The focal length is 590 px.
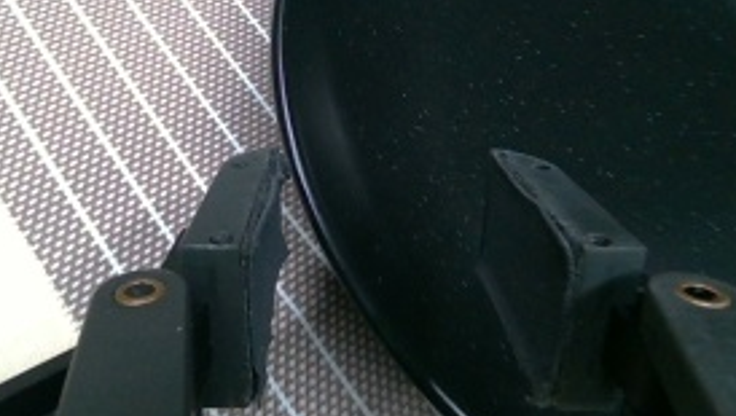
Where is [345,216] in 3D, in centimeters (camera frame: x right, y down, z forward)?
(-0.4, 0.1, 10.2)

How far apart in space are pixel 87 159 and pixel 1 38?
0.039 metres

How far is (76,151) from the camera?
0.129 meters

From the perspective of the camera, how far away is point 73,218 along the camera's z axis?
124 mm

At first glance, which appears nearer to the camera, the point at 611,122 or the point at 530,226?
the point at 530,226

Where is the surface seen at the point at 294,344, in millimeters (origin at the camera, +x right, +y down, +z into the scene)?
(-16, 29, 127)

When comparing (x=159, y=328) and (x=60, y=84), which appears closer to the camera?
(x=159, y=328)

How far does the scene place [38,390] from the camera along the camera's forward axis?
0.206 ft

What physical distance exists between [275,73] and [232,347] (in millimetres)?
51

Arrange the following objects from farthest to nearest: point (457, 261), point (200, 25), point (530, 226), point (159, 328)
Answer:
point (200, 25) > point (457, 261) > point (530, 226) > point (159, 328)

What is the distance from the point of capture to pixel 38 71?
13.4 centimetres

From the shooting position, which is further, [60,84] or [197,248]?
[60,84]

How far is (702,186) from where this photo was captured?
0.532 feet

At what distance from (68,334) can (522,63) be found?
13.2 centimetres

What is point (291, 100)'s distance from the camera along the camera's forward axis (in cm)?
10.2

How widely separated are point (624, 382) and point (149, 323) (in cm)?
5.7

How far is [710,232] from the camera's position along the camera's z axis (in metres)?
0.156

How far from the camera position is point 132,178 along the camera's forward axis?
0.131 metres

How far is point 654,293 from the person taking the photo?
7.0 cm

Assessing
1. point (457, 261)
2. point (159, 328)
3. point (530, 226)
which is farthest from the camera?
point (457, 261)

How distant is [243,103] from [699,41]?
0.464 feet

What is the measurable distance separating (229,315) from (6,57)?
4.08 inches

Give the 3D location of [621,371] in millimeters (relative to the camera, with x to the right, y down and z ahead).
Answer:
(31, 20, 75)
